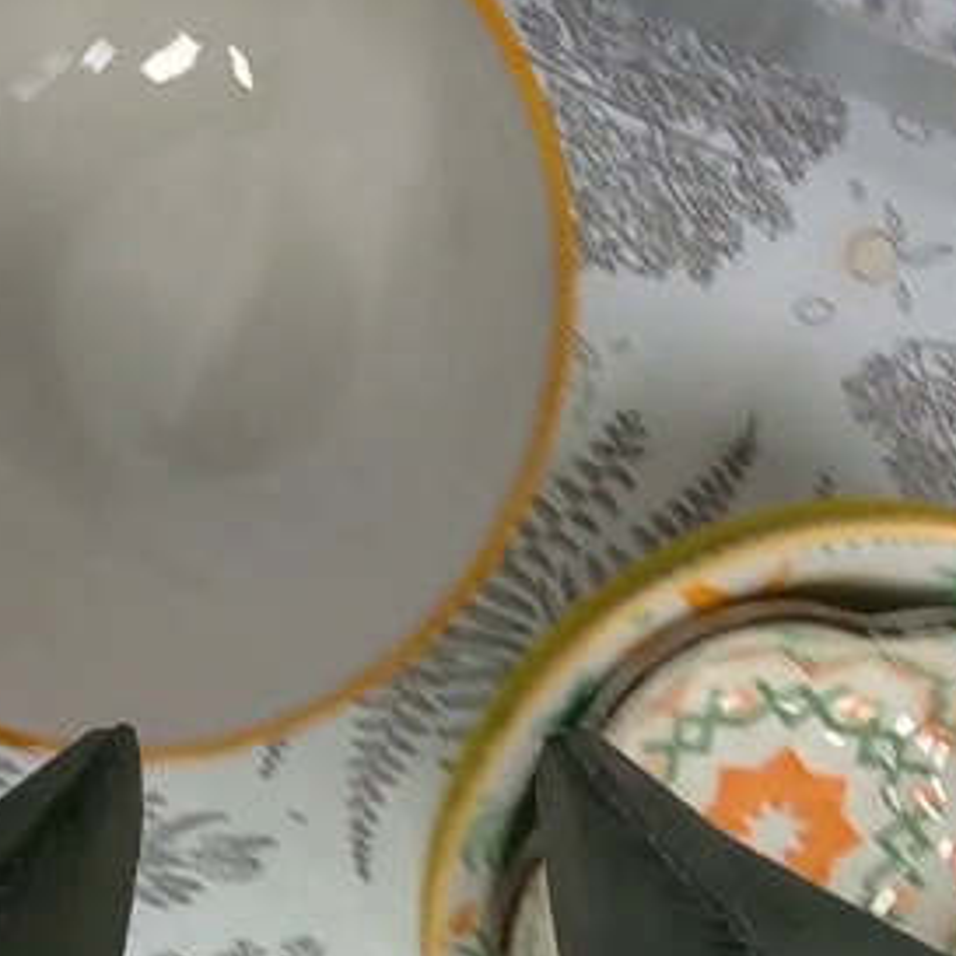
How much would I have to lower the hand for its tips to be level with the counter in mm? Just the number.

99

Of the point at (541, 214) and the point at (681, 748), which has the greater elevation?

point at (541, 214)

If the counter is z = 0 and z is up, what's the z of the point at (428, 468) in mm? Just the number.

36

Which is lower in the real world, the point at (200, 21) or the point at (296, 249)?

point at (296, 249)

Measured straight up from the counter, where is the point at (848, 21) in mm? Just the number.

0

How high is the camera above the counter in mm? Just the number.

241

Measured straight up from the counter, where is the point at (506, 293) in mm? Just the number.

48

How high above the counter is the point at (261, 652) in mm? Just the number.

41

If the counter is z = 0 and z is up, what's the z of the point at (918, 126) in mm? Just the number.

0

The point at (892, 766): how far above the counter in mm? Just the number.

32

